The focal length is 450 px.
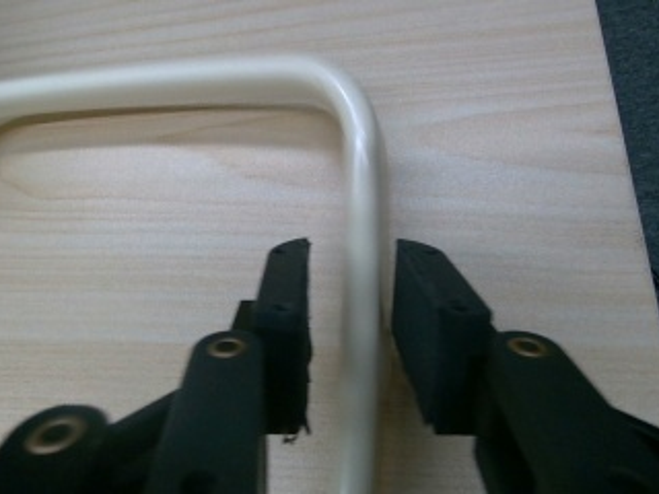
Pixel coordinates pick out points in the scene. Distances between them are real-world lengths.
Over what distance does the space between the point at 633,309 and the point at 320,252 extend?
0.08m

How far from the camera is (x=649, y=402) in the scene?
109mm

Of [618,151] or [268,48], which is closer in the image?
[618,151]

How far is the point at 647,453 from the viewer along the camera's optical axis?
0.05 meters

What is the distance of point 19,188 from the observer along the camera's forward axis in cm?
15.6

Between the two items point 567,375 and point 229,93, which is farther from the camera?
point 229,93

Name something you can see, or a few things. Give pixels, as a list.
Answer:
- white ring [363, 186]

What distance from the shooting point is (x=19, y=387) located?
13.3 centimetres

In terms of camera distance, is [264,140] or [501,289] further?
[264,140]

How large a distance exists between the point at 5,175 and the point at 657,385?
21.3 cm

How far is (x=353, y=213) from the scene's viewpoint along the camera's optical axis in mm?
97

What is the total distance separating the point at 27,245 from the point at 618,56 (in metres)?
1.02

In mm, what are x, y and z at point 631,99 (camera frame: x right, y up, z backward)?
(549, 269, -829)

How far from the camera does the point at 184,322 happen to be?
0.13m

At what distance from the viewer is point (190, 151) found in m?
0.15

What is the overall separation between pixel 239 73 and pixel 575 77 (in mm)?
104

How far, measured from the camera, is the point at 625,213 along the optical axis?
0.12 m

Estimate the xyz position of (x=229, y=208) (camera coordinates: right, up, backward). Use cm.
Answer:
(-3.2, 1.2, -14.2)
